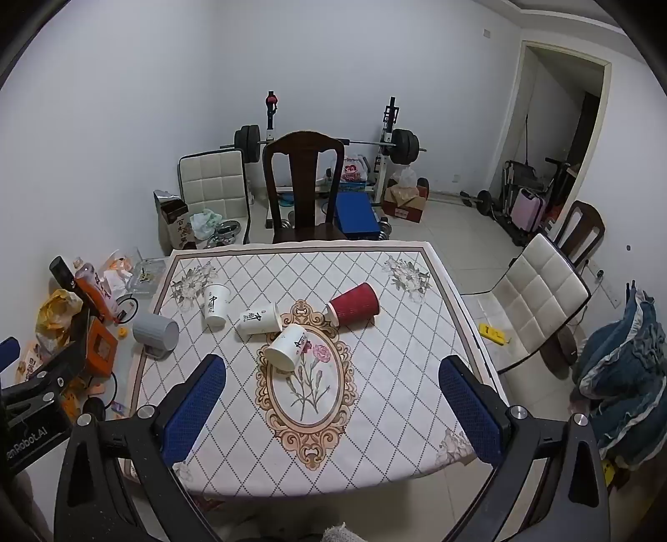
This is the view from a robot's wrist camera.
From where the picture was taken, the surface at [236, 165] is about 49.5 in away.
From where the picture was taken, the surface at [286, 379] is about 20.5 in away.
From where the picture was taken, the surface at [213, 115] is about 64.5 in away.
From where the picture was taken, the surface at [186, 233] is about 44.2 in away.
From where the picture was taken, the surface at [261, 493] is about 13.7 in away.
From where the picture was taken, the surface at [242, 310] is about 24.9 in away.
